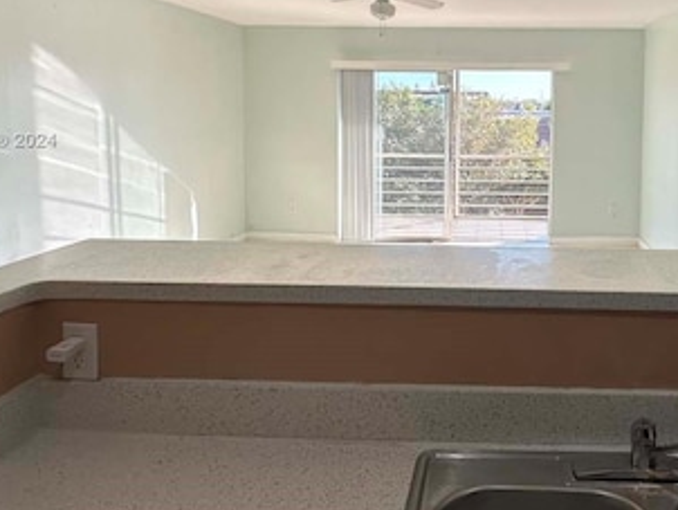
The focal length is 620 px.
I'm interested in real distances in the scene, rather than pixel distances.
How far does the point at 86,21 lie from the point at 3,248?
5.00 feet

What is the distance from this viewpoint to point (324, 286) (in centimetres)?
123

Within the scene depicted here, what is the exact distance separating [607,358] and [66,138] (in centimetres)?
391

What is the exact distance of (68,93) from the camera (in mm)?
4219

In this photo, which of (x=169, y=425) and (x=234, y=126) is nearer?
(x=169, y=425)

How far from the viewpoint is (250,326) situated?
4.22ft

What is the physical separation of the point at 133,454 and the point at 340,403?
0.36 metres

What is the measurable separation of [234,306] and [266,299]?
63mm

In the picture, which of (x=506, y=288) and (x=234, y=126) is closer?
(x=506, y=288)

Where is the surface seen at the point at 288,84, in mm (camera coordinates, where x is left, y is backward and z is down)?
(507, -6680, -1839)

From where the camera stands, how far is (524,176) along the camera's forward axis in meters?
6.41

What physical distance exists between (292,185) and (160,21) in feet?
7.64

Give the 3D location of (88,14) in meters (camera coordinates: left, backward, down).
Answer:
(1.58, -4.29, -1.59)

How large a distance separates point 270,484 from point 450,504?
0.97 feet

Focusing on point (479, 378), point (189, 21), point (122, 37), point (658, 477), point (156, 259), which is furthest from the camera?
point (189, 21)

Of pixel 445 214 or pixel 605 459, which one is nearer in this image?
pixel 605 459

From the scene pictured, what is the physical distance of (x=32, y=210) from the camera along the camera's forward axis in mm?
4028

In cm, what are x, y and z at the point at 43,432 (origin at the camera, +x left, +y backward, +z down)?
(51, -138, 30)

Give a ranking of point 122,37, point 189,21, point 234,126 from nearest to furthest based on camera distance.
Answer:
point 122,37, point 189,21, point 234,126

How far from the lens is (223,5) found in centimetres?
516

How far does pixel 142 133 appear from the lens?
16.8 ft

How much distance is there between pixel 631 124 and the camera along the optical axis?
19.0 ft

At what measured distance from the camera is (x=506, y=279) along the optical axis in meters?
1.20
